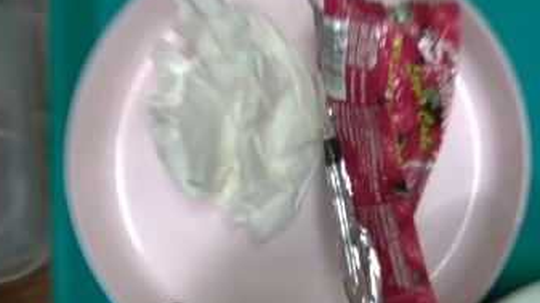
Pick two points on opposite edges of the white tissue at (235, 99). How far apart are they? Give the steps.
Real size ≈ 8.2 cm
Edges: (226, 212), (244, 5)
Apparent size = √((244 − 226)² + (212 − 5)²) = 208 px
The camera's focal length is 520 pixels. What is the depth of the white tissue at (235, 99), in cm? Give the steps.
Depth = focal length × real size ÷ apparent size = 520 × 8.2 ÷ 208 = 20.5 cm
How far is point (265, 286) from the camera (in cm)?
22.0
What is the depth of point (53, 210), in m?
0.216
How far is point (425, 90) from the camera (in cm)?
21.5
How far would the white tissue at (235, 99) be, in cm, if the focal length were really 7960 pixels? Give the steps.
Depth = focal length × real size ÷ apparent size = 7960 × 8.2 ÷ 208 = 313.8 cm
